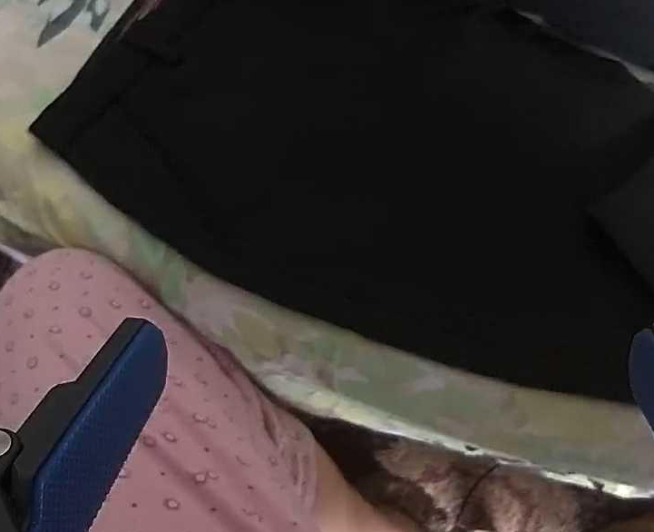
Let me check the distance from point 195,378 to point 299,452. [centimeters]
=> Approximately 12 centimeters.
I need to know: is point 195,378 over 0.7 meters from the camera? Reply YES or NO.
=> NO.
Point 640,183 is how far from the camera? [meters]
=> Approximately 0.29 meters.
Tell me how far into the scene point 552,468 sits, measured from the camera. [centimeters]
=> Approximately 28 centimeters.
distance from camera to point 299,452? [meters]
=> Approximately 0.37 meters.
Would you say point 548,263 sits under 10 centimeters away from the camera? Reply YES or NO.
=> NO.
